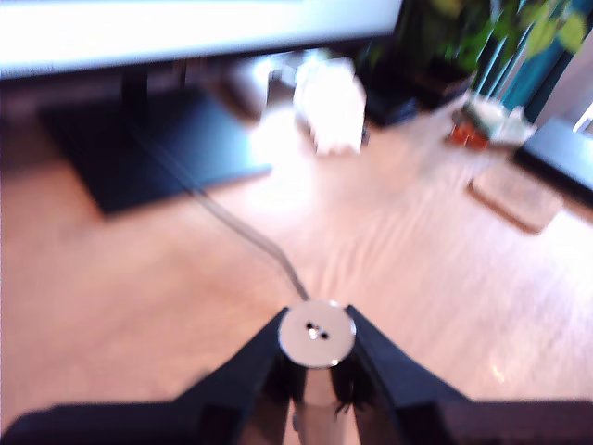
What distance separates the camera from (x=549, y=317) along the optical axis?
1.319 ft

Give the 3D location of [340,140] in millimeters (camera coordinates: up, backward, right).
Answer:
(112, -518, 41)

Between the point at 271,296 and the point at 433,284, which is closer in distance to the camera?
the point at 271,296

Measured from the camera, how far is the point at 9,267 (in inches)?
12.12

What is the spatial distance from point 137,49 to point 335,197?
23.3 cm

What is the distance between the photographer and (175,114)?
1.576ft

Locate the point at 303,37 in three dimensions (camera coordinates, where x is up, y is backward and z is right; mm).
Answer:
(190, -413, -3)

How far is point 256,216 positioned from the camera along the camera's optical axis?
1.332 feet

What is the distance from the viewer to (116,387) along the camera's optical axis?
10.53 inches

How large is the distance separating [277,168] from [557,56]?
1.993 meters

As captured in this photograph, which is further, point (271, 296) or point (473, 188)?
point (473, 188)

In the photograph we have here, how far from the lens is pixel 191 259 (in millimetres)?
352

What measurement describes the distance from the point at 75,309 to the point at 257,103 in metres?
0.328

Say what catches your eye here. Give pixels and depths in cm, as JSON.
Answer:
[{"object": "metallic laser pointer", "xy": [315, 335], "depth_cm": 9.1}]

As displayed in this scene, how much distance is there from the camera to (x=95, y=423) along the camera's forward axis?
2.18 inches

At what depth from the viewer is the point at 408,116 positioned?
2.011 feet

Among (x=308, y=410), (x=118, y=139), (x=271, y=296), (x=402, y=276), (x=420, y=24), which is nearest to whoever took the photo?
(x=308, y=410)

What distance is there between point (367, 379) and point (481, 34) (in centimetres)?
75.0
